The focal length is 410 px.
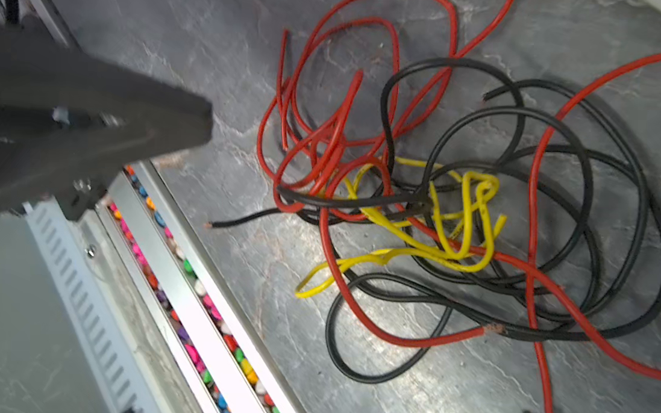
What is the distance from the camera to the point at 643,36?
0.587 ft

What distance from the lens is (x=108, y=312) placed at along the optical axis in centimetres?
30.5

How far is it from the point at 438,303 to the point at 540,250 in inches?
2.04

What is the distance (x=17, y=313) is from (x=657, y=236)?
45.6 cm

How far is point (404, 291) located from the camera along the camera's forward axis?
0.213 m

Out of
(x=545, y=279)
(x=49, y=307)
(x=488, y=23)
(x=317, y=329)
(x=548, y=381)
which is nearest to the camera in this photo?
(x=545, y=279)

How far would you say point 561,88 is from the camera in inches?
6.92

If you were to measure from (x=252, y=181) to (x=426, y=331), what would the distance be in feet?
0.442

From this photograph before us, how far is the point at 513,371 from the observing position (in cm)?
18.9

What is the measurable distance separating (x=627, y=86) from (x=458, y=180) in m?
0.080

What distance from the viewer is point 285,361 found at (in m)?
0.239

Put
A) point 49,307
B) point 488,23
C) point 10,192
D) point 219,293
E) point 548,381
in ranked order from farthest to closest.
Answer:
point 49,307 > point 219,293 > point 488,23 > point 548,381 > point 10,192

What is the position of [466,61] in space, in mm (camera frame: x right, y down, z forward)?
(68, -68, 203)

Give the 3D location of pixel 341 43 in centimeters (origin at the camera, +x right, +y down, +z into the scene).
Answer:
(0.7, -9.1, 24.1)

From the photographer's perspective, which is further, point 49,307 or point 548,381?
point 49,307

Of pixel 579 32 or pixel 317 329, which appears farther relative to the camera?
pixel 317 329

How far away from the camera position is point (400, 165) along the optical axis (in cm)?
21.9

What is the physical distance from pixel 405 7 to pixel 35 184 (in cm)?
19.5

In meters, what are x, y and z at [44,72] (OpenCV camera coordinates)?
(-0.062, -0.027, 0.087)

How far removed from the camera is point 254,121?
0.264 m

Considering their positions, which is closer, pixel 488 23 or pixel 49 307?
pixel 488 23

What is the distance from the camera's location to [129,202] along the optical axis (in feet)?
1.016

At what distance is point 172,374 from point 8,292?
0.674 feet
